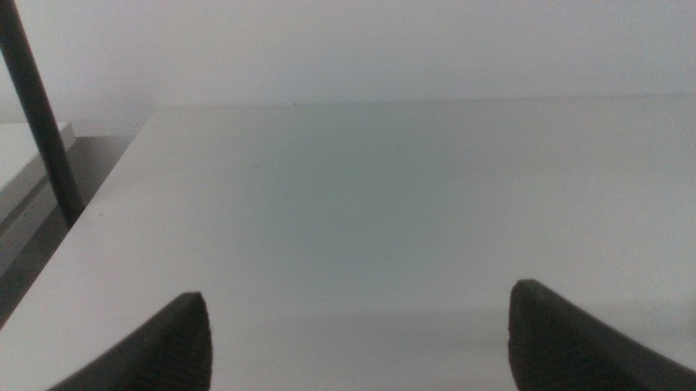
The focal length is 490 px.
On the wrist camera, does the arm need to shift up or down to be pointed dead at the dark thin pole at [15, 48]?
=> Up.
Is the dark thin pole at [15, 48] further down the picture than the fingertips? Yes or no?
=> No.
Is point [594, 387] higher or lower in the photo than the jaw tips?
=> Lower.
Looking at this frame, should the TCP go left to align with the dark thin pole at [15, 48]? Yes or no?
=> Yes.
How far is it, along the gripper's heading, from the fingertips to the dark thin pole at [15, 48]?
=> About 11.8 in.
